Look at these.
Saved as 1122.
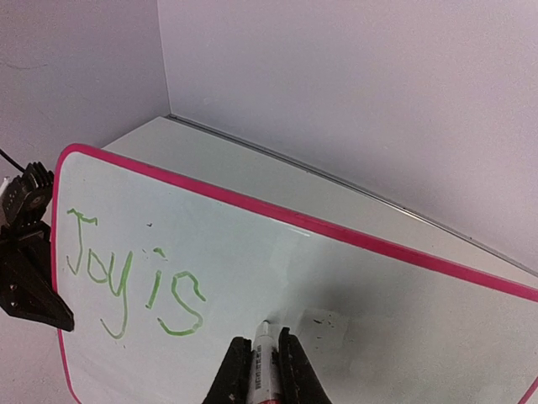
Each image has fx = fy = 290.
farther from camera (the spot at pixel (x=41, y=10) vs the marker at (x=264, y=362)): the spot at pixel (x=41, y=10)
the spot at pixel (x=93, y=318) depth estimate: 18 cm
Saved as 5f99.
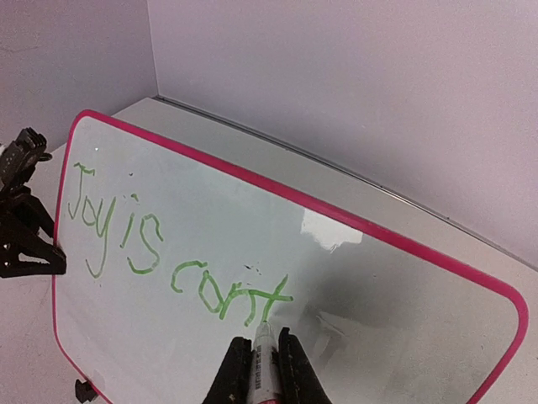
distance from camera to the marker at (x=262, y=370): 7 cm
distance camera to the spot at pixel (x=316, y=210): 14 cm
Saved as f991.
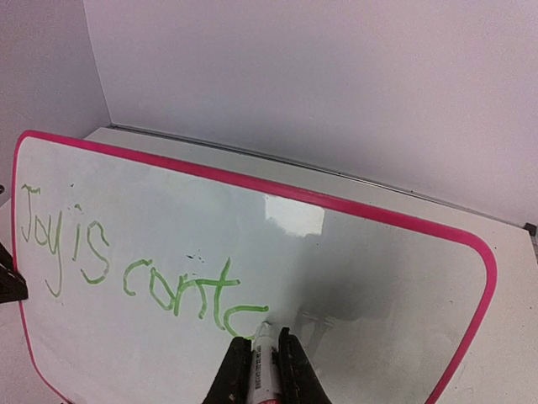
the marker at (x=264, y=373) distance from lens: 7 cm
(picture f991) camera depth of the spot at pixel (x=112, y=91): 72 cm
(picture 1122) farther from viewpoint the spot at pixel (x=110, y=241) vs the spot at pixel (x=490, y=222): the spot at pixel (x=490, y=222)
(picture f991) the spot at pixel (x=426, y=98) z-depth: 41 cm
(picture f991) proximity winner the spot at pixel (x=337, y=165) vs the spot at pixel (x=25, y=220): the spot at pixel (x=25, y=220)
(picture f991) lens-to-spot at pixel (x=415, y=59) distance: 38 cm
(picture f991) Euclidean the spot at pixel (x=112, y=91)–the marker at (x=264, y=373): 86 cm
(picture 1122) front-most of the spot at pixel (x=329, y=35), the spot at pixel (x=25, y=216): the spot at pixel (x=25, y=216)
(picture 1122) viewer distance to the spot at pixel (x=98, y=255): 17 cm
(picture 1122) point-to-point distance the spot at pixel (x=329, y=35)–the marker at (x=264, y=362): 50 cm
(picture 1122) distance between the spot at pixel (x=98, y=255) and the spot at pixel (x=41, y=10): 59 cm
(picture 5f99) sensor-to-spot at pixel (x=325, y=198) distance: 50 cm
